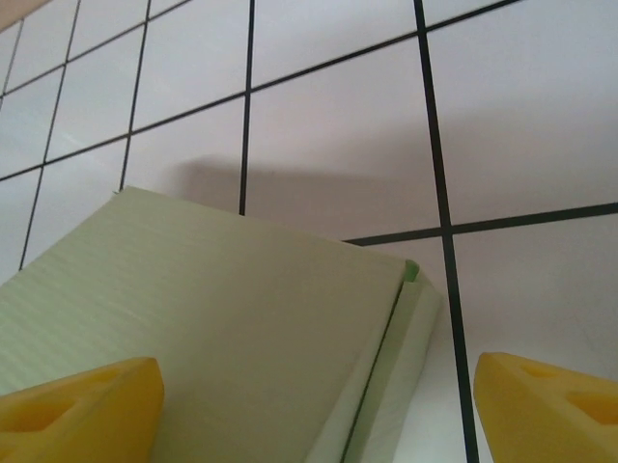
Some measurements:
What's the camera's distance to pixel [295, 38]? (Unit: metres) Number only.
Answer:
0.217
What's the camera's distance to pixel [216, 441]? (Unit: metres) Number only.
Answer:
0.090
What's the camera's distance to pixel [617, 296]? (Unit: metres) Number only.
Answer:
0.122
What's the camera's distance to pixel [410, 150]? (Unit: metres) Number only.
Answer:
0.168
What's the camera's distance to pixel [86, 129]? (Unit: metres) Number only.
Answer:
0.292
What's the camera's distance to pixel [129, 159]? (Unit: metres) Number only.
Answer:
0.257
